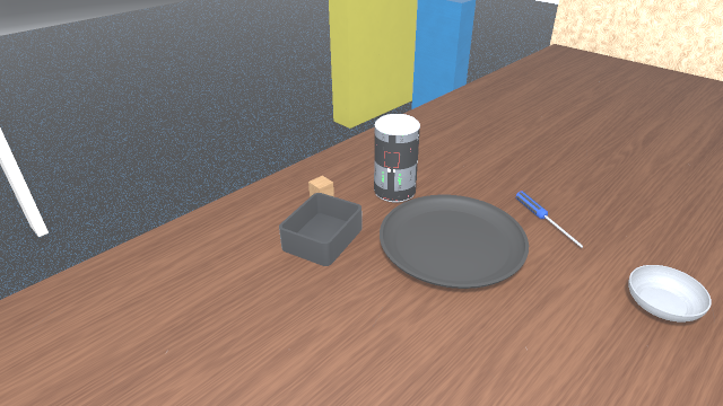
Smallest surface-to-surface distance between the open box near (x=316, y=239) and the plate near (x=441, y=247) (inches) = 1.1
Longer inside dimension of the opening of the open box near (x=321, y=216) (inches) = 3.6
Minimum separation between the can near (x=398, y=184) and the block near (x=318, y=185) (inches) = 2.5
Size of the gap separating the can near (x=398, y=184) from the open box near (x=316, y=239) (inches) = 2.8
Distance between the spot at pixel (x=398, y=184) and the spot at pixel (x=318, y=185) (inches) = 4.8
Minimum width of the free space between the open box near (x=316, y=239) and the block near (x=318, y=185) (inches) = 1.0
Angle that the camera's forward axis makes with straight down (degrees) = 55
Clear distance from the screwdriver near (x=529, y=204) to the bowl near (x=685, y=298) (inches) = 2.9
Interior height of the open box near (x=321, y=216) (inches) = 1.3
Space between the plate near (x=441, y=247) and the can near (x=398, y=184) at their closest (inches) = 0.7
